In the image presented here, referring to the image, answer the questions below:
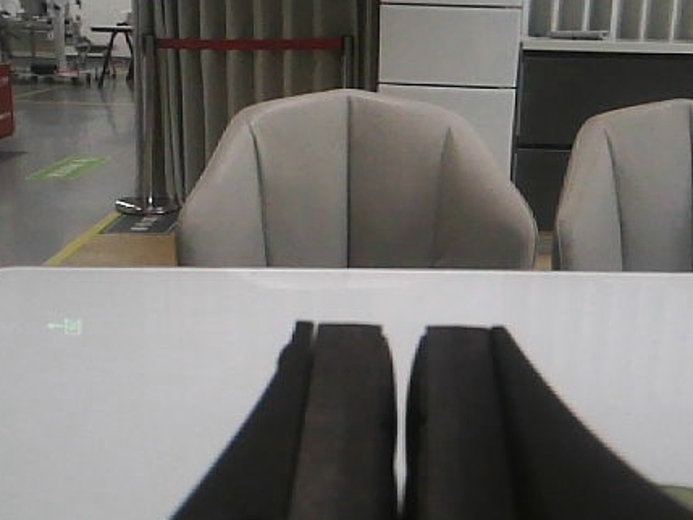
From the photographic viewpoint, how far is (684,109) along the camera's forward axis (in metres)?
1.224

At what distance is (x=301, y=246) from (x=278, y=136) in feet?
0.540

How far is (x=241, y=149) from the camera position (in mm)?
1135

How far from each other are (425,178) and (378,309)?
16.31 inches

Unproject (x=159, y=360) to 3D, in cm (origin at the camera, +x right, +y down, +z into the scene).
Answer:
(-15.5, 8.3, 68.5)

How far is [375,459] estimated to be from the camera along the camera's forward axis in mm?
85

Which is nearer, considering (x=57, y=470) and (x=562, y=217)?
(x=57, y=470)

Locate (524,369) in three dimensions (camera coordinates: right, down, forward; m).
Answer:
(0.022, 0.014, 0.099)

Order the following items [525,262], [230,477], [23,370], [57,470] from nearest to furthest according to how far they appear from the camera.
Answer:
[230,477]
[57,470]
[23,370]
[525,262]

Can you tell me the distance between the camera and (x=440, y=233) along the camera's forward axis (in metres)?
1.156

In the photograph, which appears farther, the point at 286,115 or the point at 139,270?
the point at 286,115

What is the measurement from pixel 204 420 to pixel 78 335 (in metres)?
0.209

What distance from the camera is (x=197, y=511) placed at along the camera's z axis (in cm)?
7.7

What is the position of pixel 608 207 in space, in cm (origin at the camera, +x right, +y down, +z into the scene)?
(39.2, -7.8, 116.1)

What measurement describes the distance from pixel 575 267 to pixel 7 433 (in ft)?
2.547

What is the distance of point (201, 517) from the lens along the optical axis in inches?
3.01

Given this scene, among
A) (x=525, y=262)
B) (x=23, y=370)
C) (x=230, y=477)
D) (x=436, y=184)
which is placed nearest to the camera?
(x=230, y=477)

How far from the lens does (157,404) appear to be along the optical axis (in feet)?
2.015

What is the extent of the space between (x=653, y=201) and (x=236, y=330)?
73.8 cm

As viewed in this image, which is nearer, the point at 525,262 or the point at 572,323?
the point at 572,323

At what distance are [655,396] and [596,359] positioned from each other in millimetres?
73

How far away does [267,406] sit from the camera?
9.4 cm

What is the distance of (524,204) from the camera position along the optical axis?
110.3 centimetres
